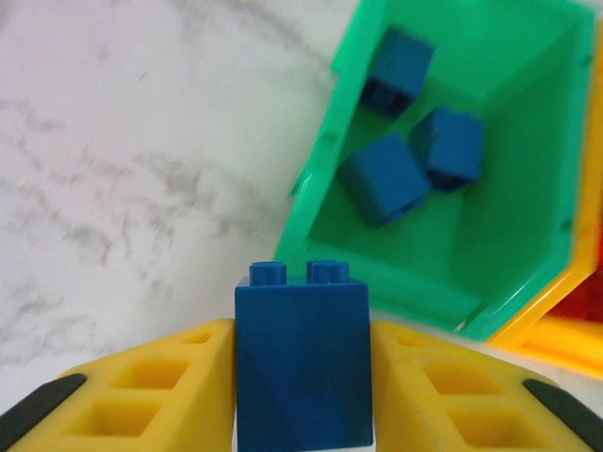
[INFO] camera-to-point x=371, y=122 distance: 0.238 m.
[INFO] the blue brick at x=303, y=367 depth (from camera): 0.089 m.
[INFO] farther one between point x=137, y=200 and point x=546, y=250: Point x=137, y=200.
[INFO] point x=487, y=365 vs point x=239, y=134 farther: Point x=239, y=134.
[INFO] depth to point x=280, y=278: 0.094 m.
[INFO] the blue brick at x=303, y=367 to point x=487, y=365 straight line: 0.041 m.
[INFO] point x=593, y=184 → point x=137, y=200 length: 0.227 m.
